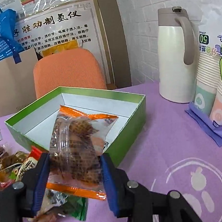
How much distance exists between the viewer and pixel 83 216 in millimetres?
169

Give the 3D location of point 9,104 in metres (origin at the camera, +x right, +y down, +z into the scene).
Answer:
(-0.642, -0.047, 0.782)

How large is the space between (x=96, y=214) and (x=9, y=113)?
912 mm

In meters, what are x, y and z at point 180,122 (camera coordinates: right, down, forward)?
(0.169, 0.025, 0.326)

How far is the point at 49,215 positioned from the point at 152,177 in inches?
6.61

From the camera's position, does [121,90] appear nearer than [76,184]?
No

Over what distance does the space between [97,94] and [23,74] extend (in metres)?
0.624

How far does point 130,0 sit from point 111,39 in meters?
0.378

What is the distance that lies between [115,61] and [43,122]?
834mm

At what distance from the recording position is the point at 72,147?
0.330ft

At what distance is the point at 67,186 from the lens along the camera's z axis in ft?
0.335

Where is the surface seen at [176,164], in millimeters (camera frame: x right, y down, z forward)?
(121, 90, 231)

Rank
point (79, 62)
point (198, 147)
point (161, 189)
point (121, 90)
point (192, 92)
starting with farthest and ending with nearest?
point (79, 62) → point (121, 90) → point (192, 92) → point (198, 147) → point (161, 189)

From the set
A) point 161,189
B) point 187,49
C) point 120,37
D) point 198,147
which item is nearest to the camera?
point 161,189

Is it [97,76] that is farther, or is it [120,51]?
[120,51]

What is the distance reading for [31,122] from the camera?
1.221 ft

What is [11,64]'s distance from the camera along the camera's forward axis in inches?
27.51

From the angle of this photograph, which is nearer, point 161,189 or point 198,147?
point 161,189

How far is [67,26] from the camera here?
2.882 feet

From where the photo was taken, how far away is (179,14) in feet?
0.917

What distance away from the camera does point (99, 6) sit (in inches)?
33.22

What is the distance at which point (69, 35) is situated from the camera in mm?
915

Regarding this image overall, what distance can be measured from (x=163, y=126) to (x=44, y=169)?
0.949 ft
